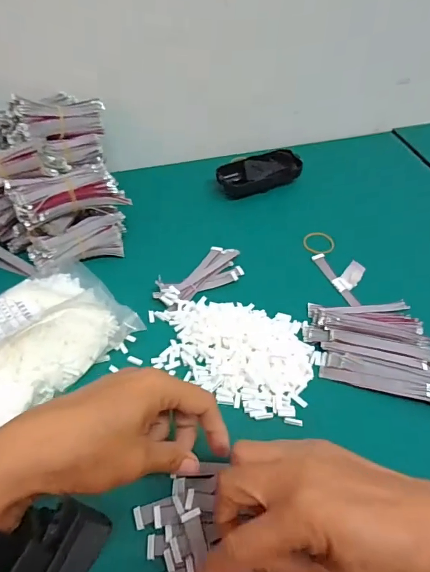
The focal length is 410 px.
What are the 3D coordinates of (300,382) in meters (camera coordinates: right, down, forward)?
(0.072, 0.081, 0.345)

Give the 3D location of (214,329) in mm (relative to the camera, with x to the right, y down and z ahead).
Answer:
(0, 39, 371)

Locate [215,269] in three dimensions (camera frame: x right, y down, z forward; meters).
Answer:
(0.001, -0.017, 0.433)

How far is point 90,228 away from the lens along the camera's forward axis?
440 millimetres

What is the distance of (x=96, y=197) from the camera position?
42.2cm

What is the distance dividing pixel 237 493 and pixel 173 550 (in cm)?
7.3

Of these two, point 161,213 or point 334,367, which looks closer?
point 334,367

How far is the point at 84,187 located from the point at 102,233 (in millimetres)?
54

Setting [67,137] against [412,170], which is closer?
[67,137]

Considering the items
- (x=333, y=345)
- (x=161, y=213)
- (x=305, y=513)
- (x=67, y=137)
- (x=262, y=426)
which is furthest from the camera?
(x=161, y=213)

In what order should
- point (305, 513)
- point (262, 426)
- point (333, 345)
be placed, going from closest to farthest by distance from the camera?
point (305, 513) → point (262, 426) → point (333, 345)

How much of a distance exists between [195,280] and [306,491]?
0.25 metres

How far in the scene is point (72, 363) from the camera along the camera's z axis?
346 millimetres

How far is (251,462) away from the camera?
245 millimetres

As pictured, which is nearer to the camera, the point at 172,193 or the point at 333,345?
the point at 333,345

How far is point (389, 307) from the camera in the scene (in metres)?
0.40

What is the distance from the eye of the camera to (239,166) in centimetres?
53.5

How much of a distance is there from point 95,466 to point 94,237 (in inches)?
10.89

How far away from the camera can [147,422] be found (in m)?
0.24

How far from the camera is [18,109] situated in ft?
1.40

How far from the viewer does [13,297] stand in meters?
0.38

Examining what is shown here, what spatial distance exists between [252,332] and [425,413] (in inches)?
6.04

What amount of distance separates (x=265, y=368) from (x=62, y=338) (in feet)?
0.59
